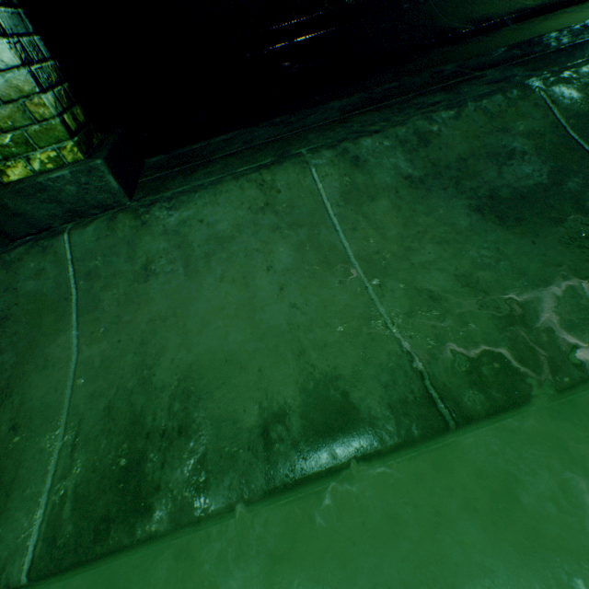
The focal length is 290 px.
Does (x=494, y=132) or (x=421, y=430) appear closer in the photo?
(x=421, y=430)

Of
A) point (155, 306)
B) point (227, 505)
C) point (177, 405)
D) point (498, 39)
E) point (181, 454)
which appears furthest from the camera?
point (498, 39)

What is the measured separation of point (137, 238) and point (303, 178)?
2.81 ft

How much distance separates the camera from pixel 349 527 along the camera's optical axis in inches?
32.6

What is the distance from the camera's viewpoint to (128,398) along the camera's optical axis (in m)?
1.09

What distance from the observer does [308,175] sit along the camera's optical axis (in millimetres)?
1461

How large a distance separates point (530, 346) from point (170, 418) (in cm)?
121

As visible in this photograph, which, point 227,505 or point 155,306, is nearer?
point 227,505

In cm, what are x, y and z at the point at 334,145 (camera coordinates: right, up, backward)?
(21, 76, -151)

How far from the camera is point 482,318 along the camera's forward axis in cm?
104

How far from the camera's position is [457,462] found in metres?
0.88

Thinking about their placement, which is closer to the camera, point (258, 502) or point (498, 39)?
point (258, 502)

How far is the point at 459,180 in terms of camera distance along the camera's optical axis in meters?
1.40

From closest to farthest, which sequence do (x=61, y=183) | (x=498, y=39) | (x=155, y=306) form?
(x=155, y=306) < (x=61, y=183) < (x=498, y=39)

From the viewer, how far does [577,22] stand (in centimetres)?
398

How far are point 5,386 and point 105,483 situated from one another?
2.29 ft

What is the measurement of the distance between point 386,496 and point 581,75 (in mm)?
2220

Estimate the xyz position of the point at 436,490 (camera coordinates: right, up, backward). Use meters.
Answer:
(0.41, -0.56, -0.85)

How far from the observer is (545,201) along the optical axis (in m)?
1.31

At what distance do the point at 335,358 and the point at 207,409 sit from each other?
0.48 meters

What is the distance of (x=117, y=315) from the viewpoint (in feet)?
4.26

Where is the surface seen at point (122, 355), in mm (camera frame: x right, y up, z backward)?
(-702, -250, -1204)

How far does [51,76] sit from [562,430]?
2466 millimetres
